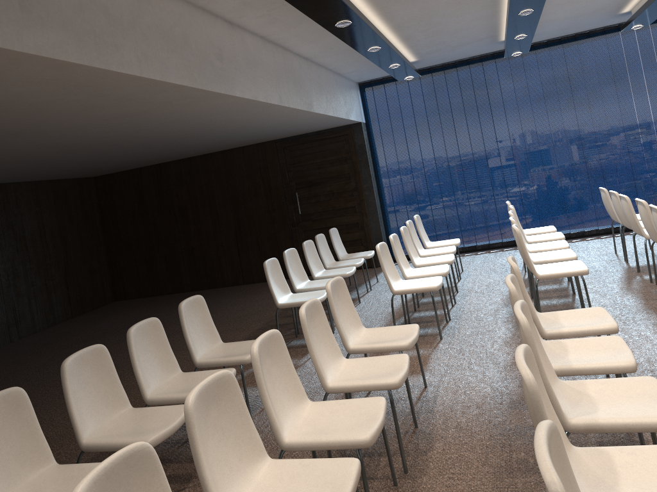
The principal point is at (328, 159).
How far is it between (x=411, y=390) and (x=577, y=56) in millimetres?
6564

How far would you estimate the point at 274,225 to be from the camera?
32.6 feet

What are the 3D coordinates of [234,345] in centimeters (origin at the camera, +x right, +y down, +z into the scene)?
(-73, 144, 435)

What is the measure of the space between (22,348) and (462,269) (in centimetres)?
635

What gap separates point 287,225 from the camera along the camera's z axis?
986 centimetres

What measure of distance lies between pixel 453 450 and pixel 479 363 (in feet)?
4.29

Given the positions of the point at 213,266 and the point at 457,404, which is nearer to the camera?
the point at 457,404

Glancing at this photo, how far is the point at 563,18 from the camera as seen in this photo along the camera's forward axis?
7.43m

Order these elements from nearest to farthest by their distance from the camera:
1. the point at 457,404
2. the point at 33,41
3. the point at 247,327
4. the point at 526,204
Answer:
the point at 33,41 → the point at 457,404 → the point at 247,327 → the point at 526,204

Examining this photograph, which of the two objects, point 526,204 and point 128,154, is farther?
point 526,204

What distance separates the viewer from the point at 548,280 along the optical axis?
21.4 ft

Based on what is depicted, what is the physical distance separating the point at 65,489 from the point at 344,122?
692cm

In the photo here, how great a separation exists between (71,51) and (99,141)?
338 cm

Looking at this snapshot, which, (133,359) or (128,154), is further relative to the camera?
(128,154)

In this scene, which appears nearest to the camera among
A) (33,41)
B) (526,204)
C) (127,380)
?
(33,41)

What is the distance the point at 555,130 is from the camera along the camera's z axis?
8804mm

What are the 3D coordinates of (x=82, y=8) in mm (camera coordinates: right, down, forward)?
(-1384, -849, 3163)

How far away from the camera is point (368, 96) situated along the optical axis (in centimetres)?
966

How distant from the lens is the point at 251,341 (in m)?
4.35

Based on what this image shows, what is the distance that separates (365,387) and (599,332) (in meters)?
1.41

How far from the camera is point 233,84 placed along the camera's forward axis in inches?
193

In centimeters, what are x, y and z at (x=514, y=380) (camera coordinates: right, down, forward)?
(130, 154, 391)

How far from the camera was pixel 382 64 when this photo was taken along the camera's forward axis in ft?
23.4
